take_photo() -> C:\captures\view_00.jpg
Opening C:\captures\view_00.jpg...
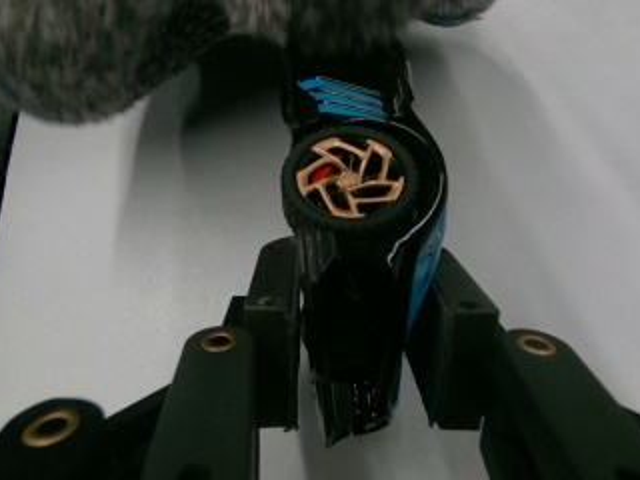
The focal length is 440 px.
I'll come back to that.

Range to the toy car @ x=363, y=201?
The toy car @ x=363, y=201 sits about 0.066 meters away.
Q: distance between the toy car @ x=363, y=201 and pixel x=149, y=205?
0.111 meters
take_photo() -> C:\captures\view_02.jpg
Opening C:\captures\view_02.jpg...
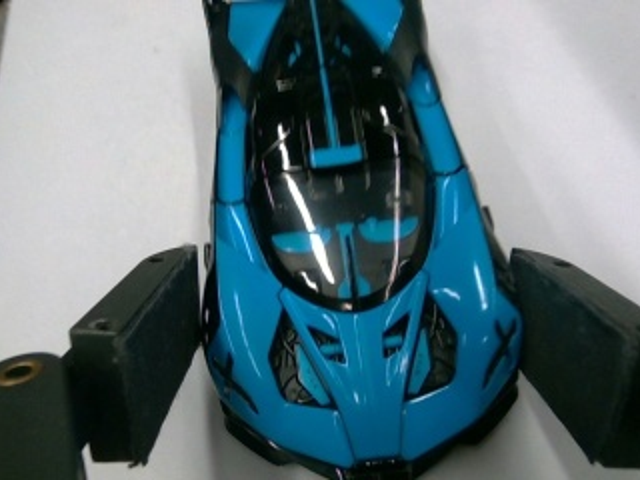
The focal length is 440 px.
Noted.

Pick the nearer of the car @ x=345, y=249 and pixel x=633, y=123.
The car @ x=345, y=249 is closer.
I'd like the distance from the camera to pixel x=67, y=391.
Maybe 0.053 meters.
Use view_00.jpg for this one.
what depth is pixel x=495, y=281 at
Maybe 0.135 meters.
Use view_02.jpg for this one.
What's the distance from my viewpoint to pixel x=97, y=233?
Pixel x=97, y=233 sits about 0.137 meters away.
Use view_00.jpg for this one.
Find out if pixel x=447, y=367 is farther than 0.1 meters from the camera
No
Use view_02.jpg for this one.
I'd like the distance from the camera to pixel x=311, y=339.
0.078 meters, roughly.
